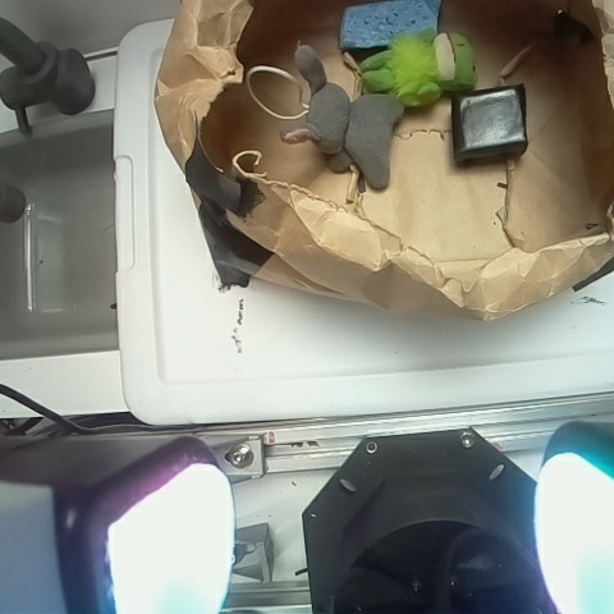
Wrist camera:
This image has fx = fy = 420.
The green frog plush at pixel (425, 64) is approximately 1.8 in in width.
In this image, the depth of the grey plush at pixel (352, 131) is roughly 10.3 in.
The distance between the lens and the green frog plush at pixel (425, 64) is 10.3 in.
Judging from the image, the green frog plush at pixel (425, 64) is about 2.9 in long.
